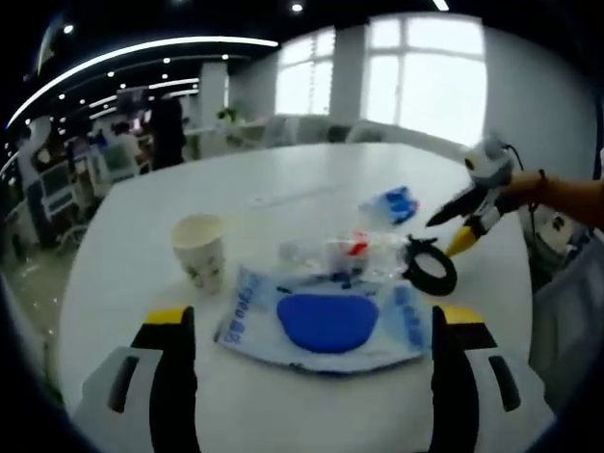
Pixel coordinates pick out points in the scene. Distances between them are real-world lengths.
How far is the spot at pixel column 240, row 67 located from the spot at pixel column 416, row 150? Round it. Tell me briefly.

Somewhere around 5.9 meters.

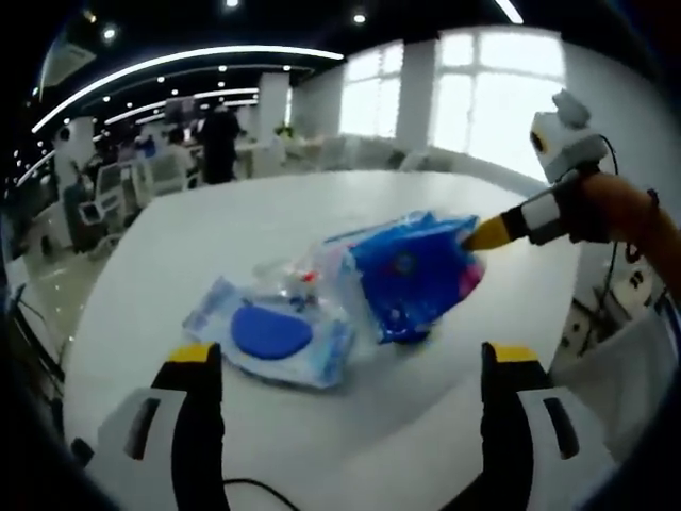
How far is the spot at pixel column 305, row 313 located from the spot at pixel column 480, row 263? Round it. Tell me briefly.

Somewhere around 0.2 meters.

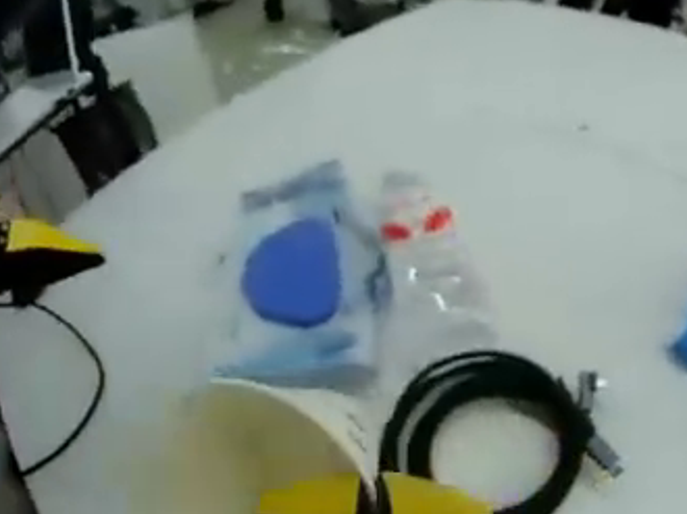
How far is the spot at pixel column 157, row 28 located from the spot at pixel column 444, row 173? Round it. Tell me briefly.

Somewhere around 1.9 meters.

